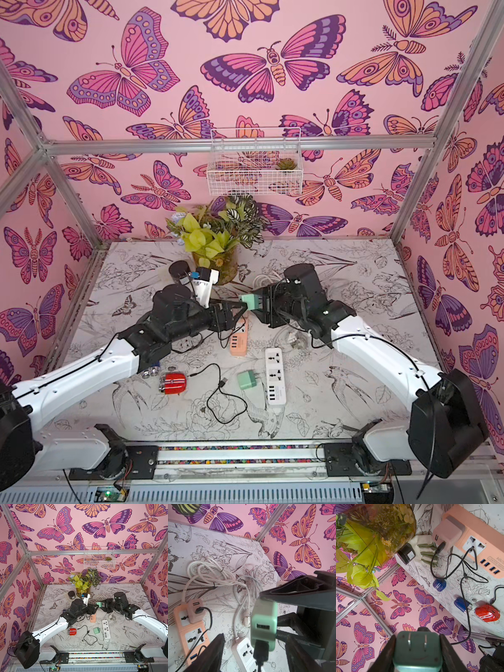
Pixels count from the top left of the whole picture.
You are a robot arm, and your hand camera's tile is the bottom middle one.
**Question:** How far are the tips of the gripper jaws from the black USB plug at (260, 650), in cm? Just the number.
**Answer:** 1.1

